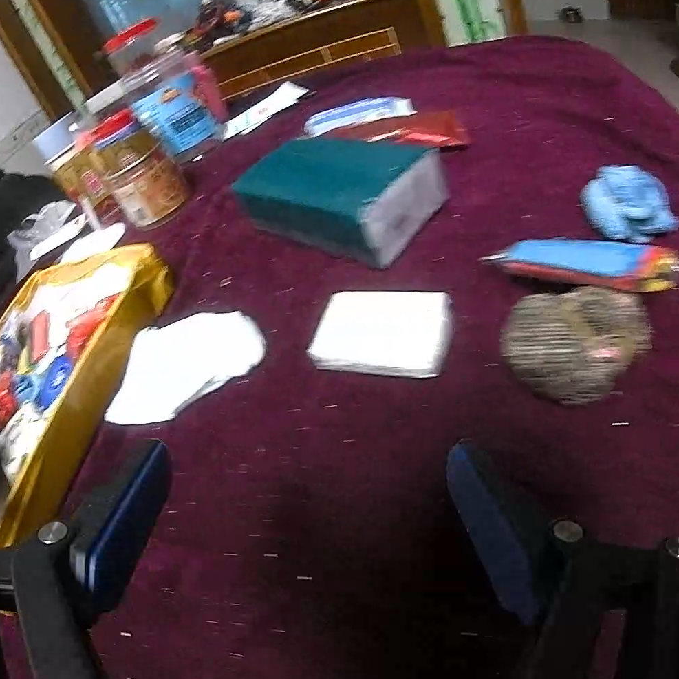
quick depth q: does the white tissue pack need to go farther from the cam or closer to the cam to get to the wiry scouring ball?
Closer
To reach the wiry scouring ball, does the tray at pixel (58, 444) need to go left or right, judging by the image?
Right
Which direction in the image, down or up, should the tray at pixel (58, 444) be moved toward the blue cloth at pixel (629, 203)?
Up
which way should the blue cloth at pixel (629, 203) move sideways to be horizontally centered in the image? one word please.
Left
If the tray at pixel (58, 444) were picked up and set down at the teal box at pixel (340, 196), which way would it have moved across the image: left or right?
Right
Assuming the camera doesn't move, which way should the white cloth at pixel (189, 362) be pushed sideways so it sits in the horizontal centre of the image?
Right
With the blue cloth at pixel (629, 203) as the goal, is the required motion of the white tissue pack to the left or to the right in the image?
Right
